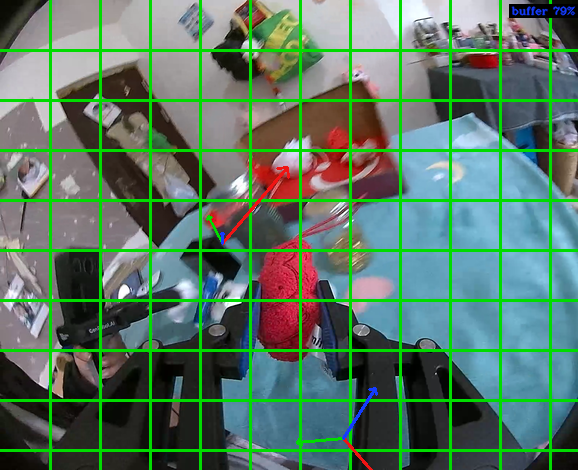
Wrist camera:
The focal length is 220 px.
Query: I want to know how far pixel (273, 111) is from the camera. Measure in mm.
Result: Somewhere near 1331 mm.
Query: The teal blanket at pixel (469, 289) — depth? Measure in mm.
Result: Roughly 128 mm from the viewpoint.
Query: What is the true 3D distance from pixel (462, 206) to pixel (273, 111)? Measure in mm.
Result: I'd say 1398 mm.
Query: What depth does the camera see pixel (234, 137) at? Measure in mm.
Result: Looks like 1551 mm.
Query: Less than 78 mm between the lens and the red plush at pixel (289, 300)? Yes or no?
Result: no
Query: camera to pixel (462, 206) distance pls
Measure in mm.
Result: About 191 mm.
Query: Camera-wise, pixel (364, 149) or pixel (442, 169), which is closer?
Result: Going with pixel (442, 169).
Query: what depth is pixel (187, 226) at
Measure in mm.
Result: I'd say 710 mm.
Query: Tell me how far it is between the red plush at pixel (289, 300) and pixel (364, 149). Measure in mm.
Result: Around 320 mm, point to point.
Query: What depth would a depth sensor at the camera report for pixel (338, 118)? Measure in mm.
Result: Somewhere near 447 mm.
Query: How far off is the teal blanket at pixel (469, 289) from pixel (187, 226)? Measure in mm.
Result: Just about 762 mm.
